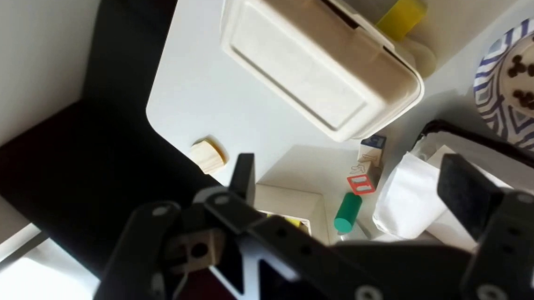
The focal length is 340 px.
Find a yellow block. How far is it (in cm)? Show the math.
Pixel: (406, 13)
Edges: (391, 7), (413, 27)
Size in pixels = sqrt((413 - 391)^2 + (27 - 7)^2) = 30 px
Actual size: about 3.1 cm
Distance from the camera = focal length * actual size / size in pixels = 340 * 3.1 / 30 = 35.1 cm
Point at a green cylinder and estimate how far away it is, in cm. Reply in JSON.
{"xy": [348, 211], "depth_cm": 48.6}
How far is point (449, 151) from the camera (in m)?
0.34
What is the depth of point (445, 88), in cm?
40.7
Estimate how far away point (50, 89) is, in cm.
106.5
